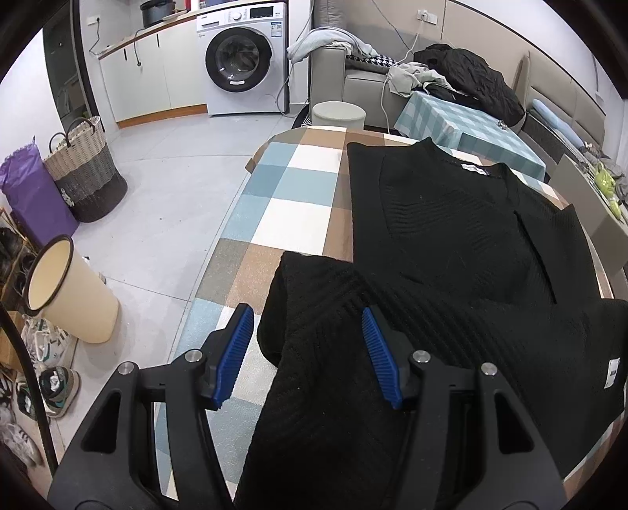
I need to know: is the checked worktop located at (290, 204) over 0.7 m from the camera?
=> no
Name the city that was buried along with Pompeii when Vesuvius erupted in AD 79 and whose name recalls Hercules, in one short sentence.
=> The city was Herculaneum.
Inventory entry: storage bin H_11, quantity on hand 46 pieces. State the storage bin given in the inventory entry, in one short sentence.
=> The storage bin is H_11.
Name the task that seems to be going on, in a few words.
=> Folding a black garment
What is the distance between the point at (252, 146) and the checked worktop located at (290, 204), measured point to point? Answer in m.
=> 1.32 m
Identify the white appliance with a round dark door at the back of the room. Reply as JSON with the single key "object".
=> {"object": "washing machine"}
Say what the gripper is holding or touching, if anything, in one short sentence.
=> The blue-padded jaws are open and don't appear to be gripping anything, though they are right over the black garment.
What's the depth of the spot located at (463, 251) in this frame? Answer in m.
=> 0.22 m
